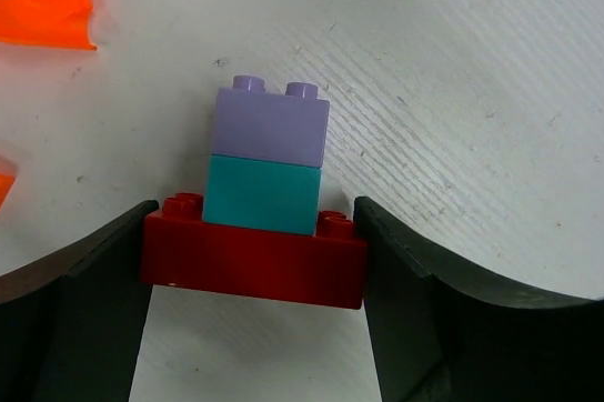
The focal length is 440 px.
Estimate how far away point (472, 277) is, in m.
0.08
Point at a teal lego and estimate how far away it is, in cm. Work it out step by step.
Pixel: (252, 193)
Edge pixels: (207, 188), (318, 202)
Size in the image = sqrt((318 - 207)^2 + (202 - 188)^2) = 112 px
True size ≈ 3.1 cm
Depth = focal length * true size / size in the image = 440 * 3.1 / 112 = 12.2 cm
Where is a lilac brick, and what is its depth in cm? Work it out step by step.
Pixel: (260, 126)
Edge pixels: (216, 113), (326, 127)
Size in the image = sqrt((326 - 216)^2 + (127 - 113)^2) = 111 px
True size ≈ 3.1 cm
Depth = focal length * true size / size in the image = 440 * 3.1 / 111 = 12.3 cm
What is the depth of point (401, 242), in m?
0.10
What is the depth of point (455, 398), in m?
0.07
